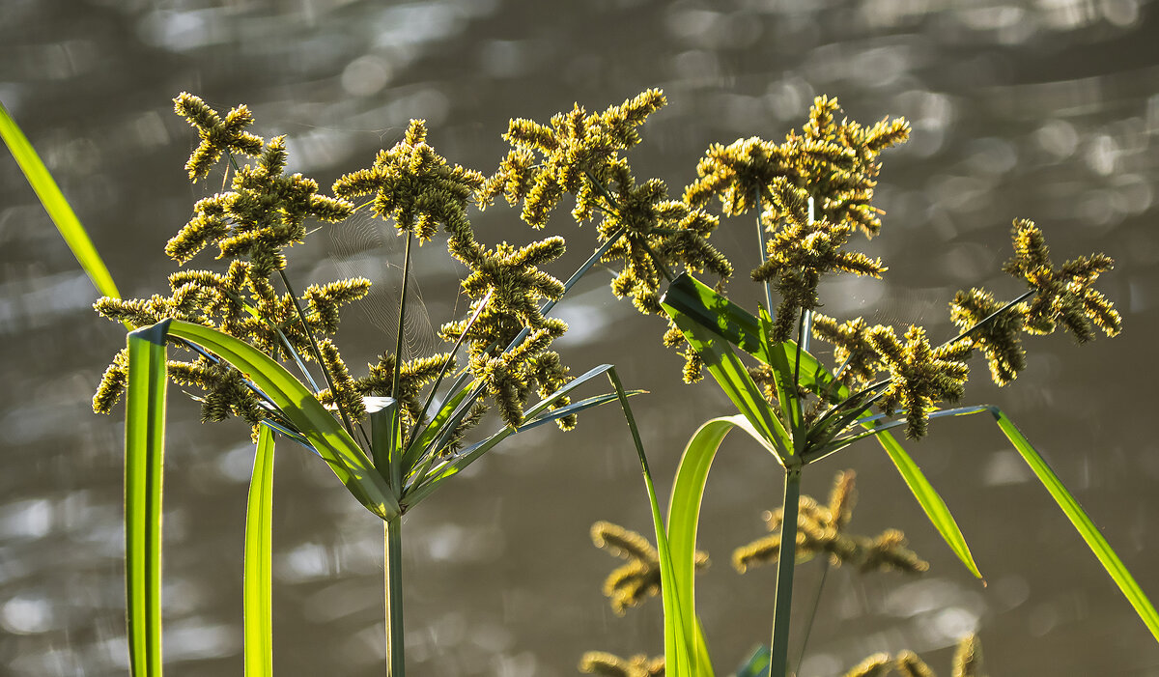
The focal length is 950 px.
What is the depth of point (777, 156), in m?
0.436
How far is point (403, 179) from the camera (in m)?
0.366
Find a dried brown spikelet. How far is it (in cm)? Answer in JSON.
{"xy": [1060, 288], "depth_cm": 40.2}
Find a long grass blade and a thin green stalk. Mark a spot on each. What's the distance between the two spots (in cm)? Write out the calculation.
Long grass blade: at (299, 415), depth ≈ 36.1 cm
Thin green stalk: at (398, 370), depth ≈ 39.6 cm
Offset in the image plane ≈ 3.5 cm
Depth offset = 39.6 − 36.1 = 3.5 cm
Straight-line distance = √(offset in the image plane² + depth offset²) = √(3.5² + 3.5²) = 4.9 cm
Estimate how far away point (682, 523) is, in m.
0.476
